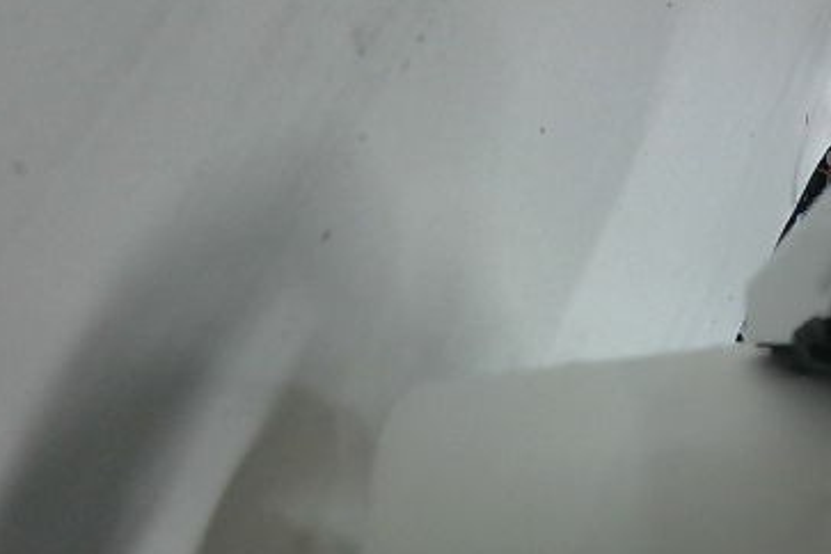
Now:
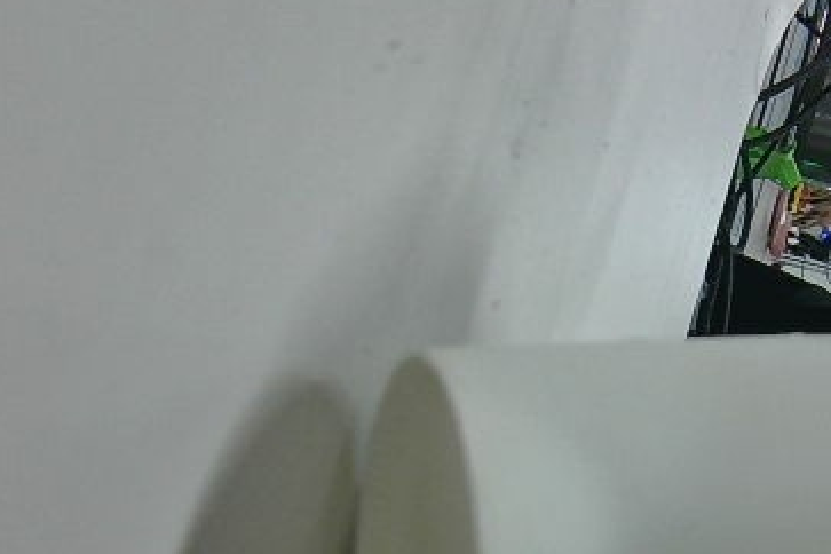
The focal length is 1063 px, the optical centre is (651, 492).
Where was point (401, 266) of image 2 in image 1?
[101, 84]
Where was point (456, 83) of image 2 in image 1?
out of view
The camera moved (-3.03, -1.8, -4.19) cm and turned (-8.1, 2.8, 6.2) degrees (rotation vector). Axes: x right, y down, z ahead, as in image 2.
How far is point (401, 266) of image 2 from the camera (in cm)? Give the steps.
Same point in image 1: (101, 84)
Lens distortion: small
Without the rotation = (101, 84) rotated by (8.1, -2.8, -6.2) degrees = (-59, -42)
Parallax in x = -59 − 401 = -460 px
Pixels from centre = -59 − 651 = -710 px
Depth = (focal length × move right − pixels from centre × move ahead) / parallax = (1063 × (-3.03) − (-710) × (-4.19)) / (-460) = (-3220.89 − 2974.9) / (-460) = -6195.79 / (-460) = 13.5 cm
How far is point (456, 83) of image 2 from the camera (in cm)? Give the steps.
Same point in image 1: out of view, so can't triangulate
Estimated depth ≈ 13.7 cm
